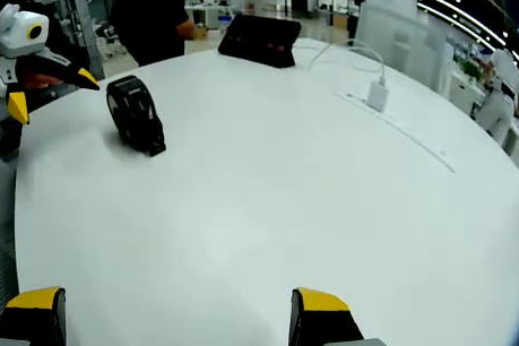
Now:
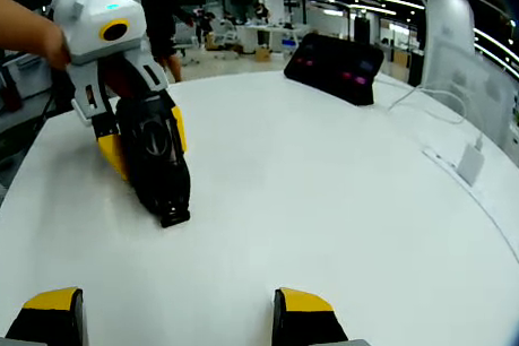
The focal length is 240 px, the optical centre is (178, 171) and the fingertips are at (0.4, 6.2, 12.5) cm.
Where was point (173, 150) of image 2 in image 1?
[154, 108]
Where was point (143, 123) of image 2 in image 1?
[131, 93]
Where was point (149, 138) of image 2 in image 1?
[137, 101]
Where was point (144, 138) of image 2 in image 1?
[132, 102]
